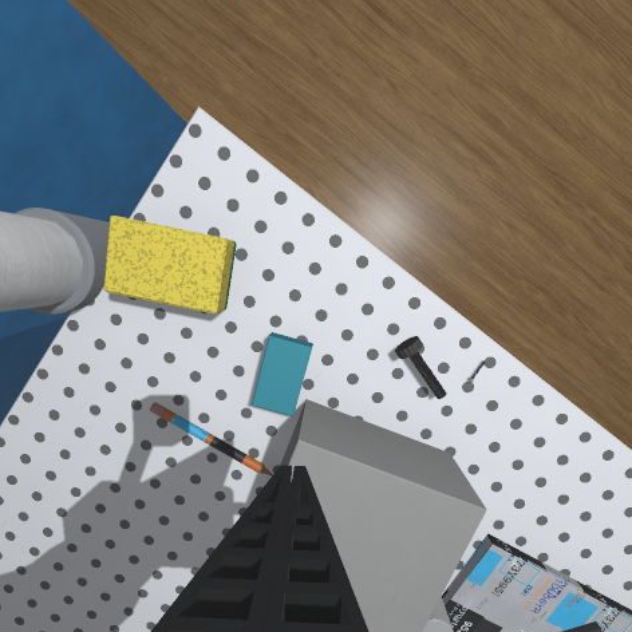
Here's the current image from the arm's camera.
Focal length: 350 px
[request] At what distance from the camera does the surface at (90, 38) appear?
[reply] 16.2 inches
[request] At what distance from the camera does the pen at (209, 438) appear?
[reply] 13.1 inches
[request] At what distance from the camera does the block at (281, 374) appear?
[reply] 12.2 inches
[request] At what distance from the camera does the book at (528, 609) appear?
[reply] 13.3 inches
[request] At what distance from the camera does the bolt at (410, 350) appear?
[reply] 11.8 inches
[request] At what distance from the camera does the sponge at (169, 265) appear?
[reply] 11.5 inches
